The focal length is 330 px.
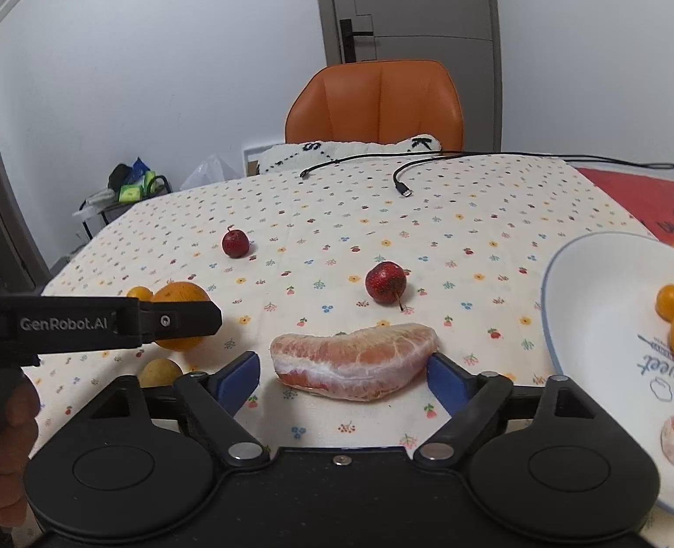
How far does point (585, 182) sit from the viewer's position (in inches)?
13.06

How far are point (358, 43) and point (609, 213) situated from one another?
4.805 ft

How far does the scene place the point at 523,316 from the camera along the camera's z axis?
0.179m

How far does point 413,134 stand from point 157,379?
30.93 inches

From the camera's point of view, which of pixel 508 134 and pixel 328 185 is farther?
pixel 508 134

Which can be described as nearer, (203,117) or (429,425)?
(429,425)

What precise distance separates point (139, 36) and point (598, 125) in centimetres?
214.6

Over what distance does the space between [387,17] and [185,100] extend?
44.04 inches

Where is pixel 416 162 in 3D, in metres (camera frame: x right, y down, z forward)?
(0.108, -0.151, 0.417)

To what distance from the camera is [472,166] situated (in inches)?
15.95

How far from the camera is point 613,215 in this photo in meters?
0.261

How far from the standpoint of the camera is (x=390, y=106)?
30.39 inches

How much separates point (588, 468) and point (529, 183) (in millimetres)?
383

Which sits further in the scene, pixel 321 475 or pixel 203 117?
pixel 203 117

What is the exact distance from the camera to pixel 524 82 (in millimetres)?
1114

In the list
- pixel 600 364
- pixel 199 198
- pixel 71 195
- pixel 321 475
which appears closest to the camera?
pixel 321 475

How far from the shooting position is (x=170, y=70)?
51.95 inches

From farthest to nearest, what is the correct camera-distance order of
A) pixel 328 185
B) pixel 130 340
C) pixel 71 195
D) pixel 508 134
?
pixel 71 195, pixel 508 134, pixel 328 185, pixel 130 340

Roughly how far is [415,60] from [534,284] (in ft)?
2.562

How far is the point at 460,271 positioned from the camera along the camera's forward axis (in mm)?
223

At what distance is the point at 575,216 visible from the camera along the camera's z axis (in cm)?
26.7

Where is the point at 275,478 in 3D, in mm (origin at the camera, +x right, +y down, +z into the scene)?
(-11, 36, 49)

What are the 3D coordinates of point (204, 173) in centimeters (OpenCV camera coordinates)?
(-64.6, -48.9, 145.2)
